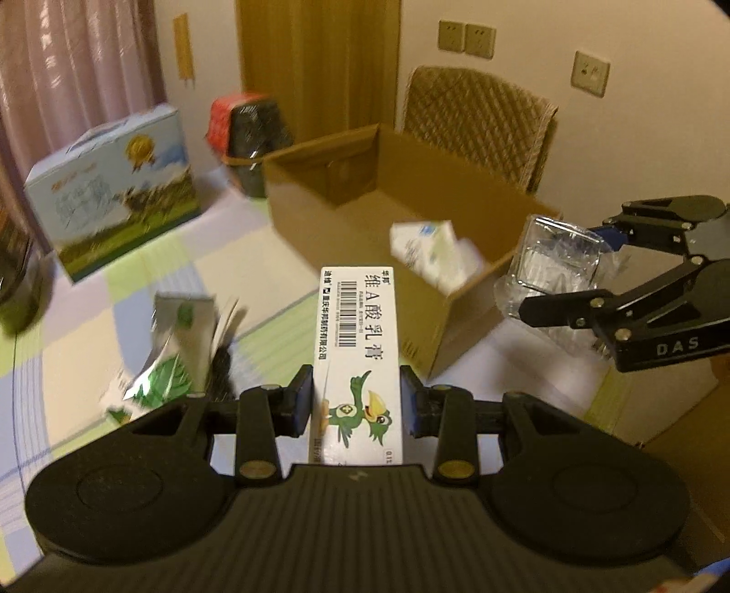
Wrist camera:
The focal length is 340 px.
Distance (the checked tablecloth at x=91, y=346, the spot at x=149, y=262) ... 0.164 metres
the spot at x=624, y=481 camera distance ... 0.046 metres
farther of the white medicine box at x=358, y=346 and the spot at x=553, y=49 ... the spot at x=553, y=49
the case at x=556, y=255 depth (from camera) ... 0.185 metres
closer one (the blue milk carton at x=114, y=192, the checked tablecloth at x=91, y=346) ... the checked tablecloth
the white-green box at x=434, y=255 vs the silver-green sachet at x=178, y=346 farther ... the white-green box
the spot at x=541, y=247–the quilted chair at x=479, y=122 distance ... 0.663 metres
